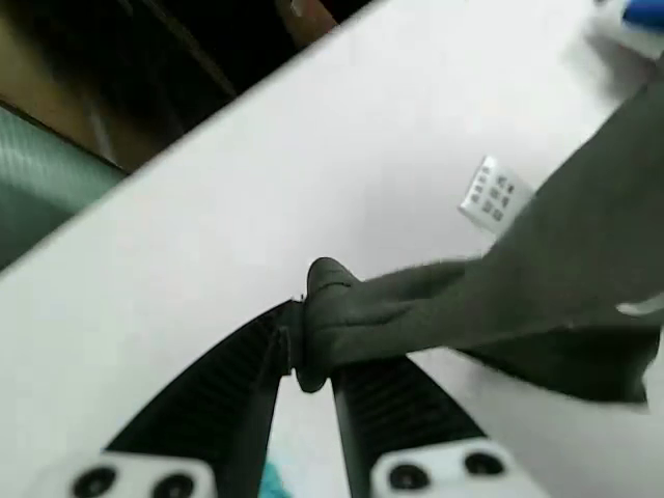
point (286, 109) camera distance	46 centimeters
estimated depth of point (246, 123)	47 centimeters
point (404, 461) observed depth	8 centimeters
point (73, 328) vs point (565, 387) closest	point (565, 387)
